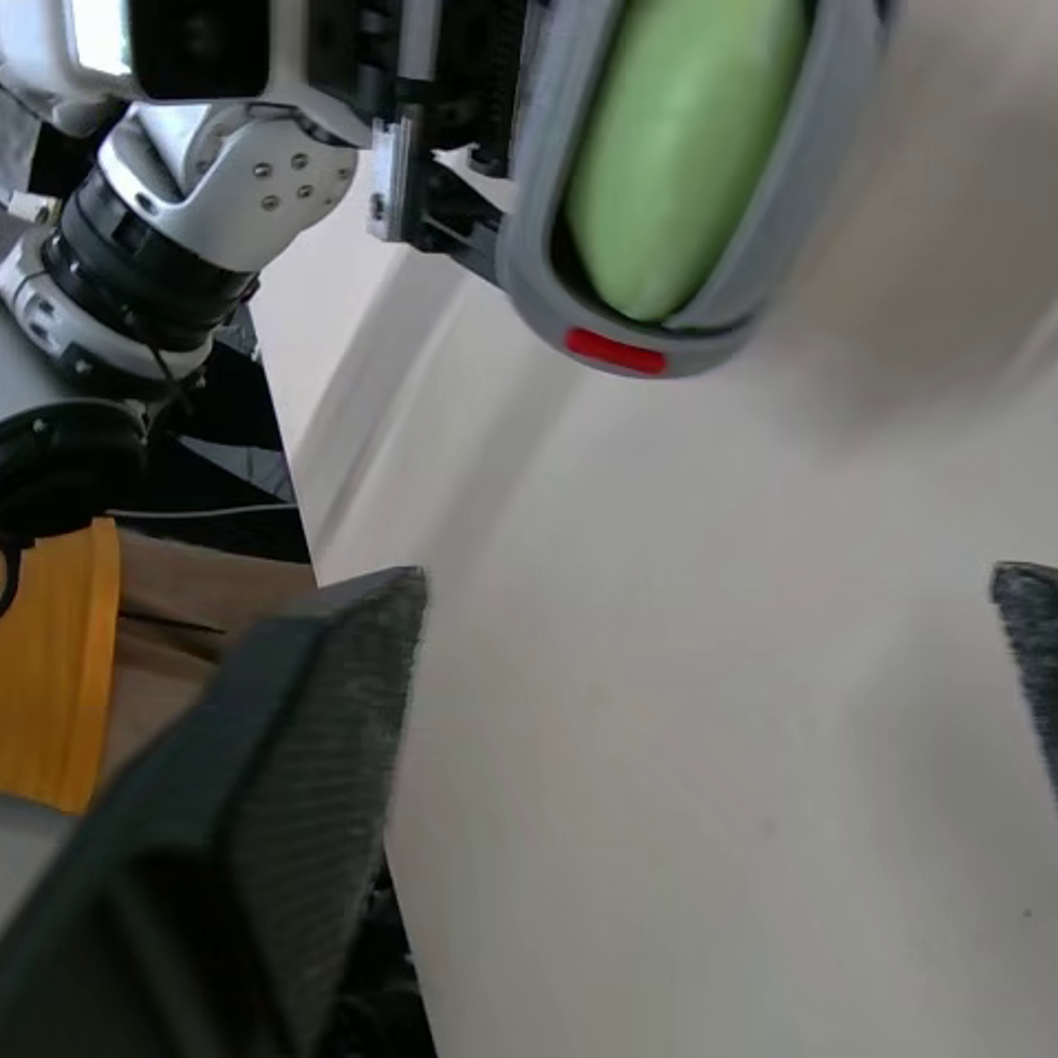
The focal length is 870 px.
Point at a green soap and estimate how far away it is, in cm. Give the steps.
Location: (682, 144)
Endpoints: (591, 116), (760, 175)
Size in pixels = sqrt((760 - 591)^2 + (175 - 116)^2) = 179 px
Actual size: about 2.5 cm
Distance = focal length * actual size / size in pixels = 870 * 2.5 / 179 = 12.2 cm
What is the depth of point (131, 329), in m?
0.286
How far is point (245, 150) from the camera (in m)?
0.252
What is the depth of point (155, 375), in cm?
30.1
